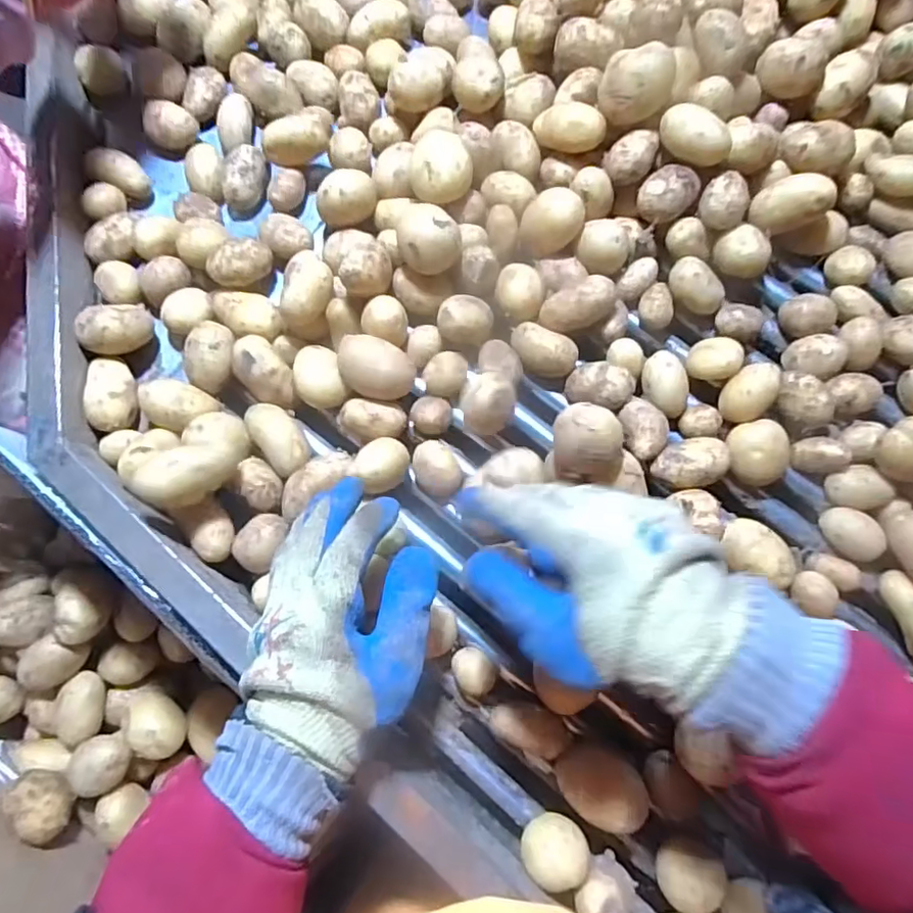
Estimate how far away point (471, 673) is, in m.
0.405
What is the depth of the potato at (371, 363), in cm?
44.6
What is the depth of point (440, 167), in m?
0.460
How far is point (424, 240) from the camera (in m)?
0.439
